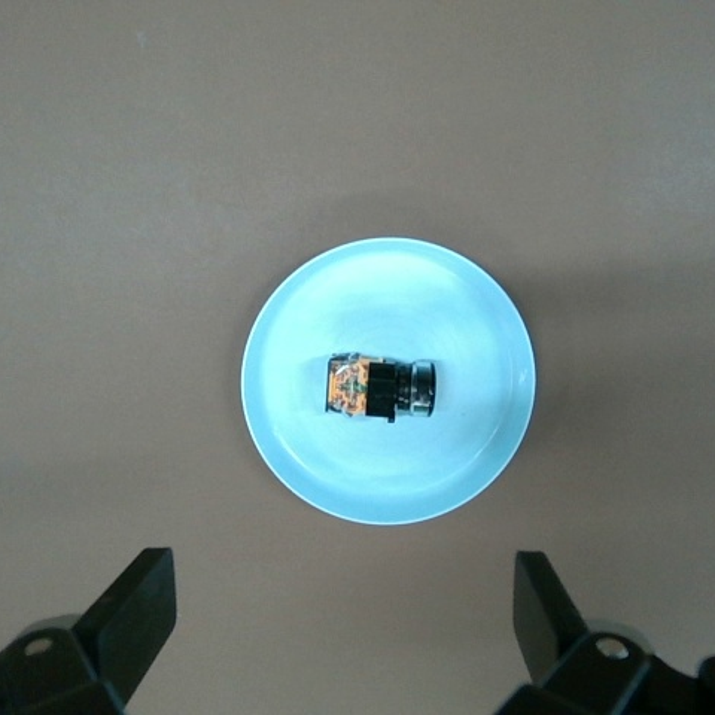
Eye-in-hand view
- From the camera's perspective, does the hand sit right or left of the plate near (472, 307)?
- Left
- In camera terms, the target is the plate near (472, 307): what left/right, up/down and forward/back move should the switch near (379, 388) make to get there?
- 2.4 inches right, 2.0 inches up, 0.8 inches forward
